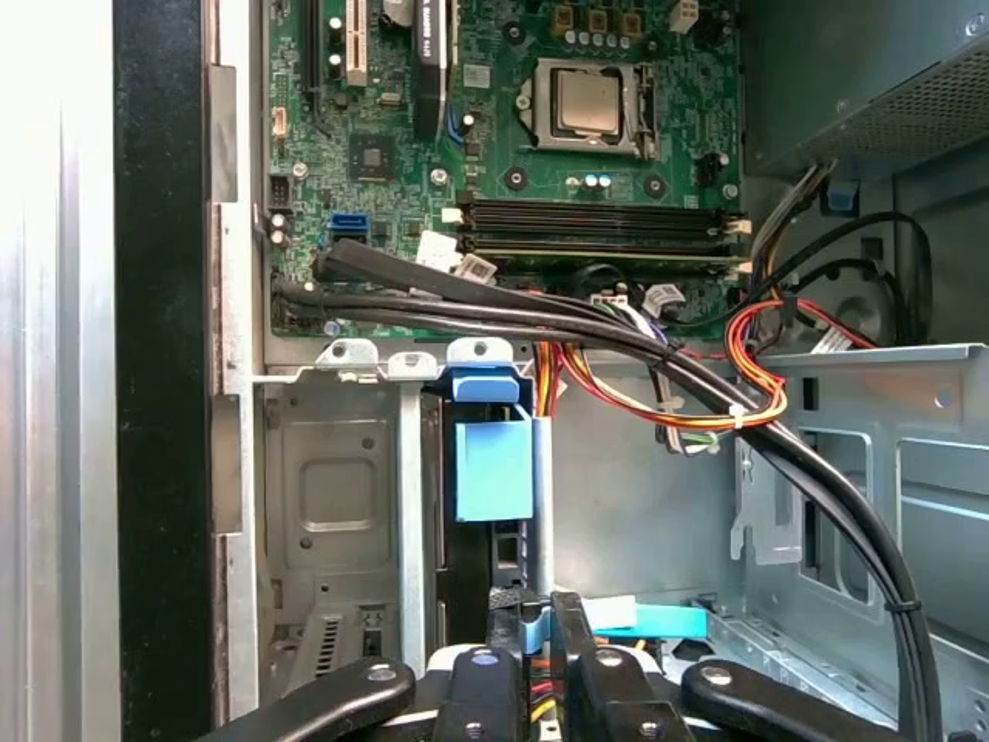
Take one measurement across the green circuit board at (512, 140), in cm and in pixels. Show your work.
Physical size: about 24.5 cm
Edges: (269, 140), (739, 140)
Apparent size = 739 - 269 = 470 px
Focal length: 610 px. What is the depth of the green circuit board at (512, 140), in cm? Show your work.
Distance from the camera = focal length * physical size / apparent size = 610 * 24.5 / 470 = 31.8 cm
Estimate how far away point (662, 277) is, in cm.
31.3
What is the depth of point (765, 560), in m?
0.285
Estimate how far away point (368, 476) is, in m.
0.307
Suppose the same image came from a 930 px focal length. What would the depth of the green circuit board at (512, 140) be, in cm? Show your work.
Distance from the camera = focal length * physical size / apparent size = 930 * 24.5 / 470 = 48.5 cm
